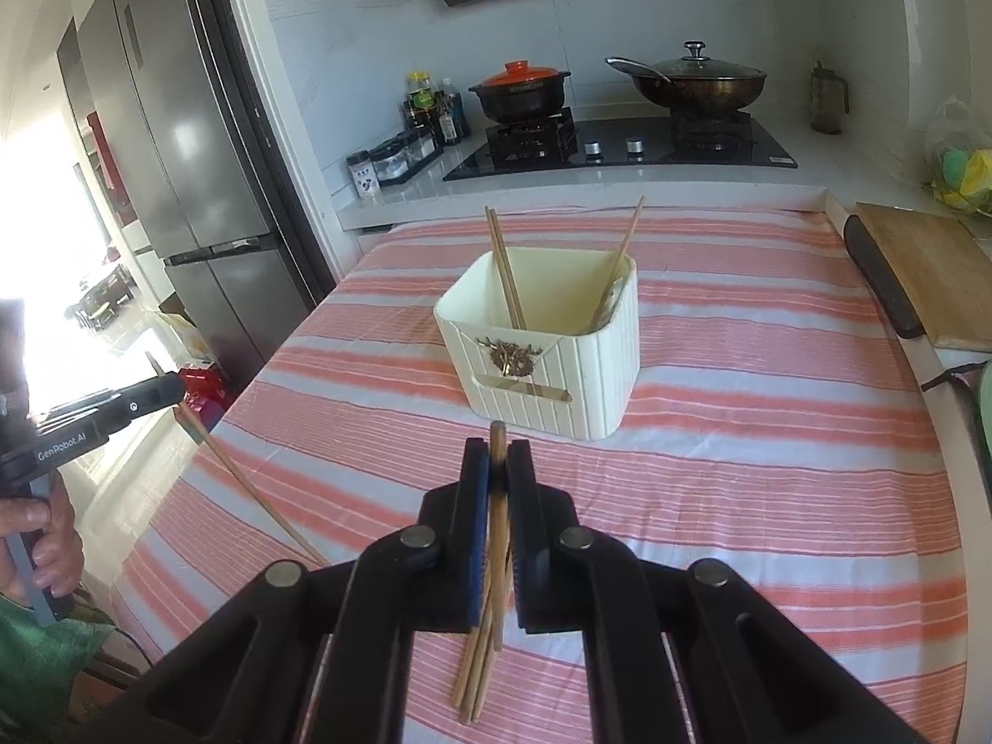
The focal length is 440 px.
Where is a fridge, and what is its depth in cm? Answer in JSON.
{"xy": [173, 110], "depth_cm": 82.7}
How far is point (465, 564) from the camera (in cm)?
6.9
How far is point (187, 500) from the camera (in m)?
0.418
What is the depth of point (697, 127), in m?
0.789
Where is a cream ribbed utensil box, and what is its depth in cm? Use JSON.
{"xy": [555, 376], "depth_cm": 34.6}
